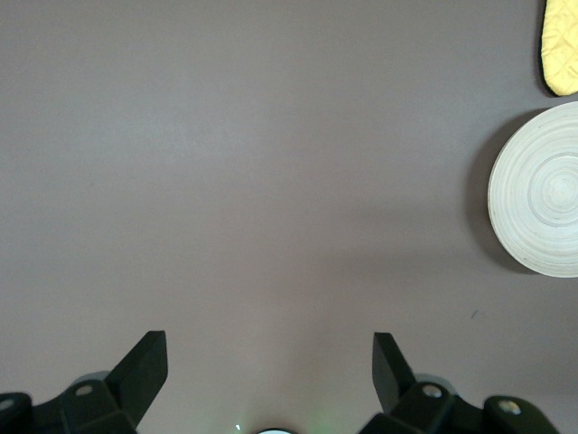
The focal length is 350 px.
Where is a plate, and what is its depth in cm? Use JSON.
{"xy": [533, 190], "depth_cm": 61.1}
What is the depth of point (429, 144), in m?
0.619
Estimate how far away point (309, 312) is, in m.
0.668
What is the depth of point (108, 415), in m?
0.092
